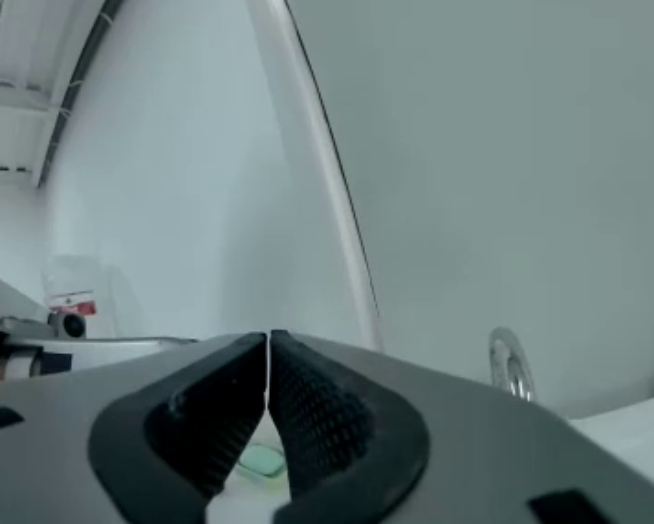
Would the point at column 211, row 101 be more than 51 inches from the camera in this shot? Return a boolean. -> false
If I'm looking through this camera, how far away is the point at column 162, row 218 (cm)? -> It's roughly 70 centimetres from the lens.
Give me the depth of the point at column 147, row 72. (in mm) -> About 677 millimetres.
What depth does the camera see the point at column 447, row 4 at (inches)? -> Depth: 16 inches.
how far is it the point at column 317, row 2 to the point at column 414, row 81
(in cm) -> Close to 36 centimetres.
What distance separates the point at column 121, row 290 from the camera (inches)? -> About 37 inches.
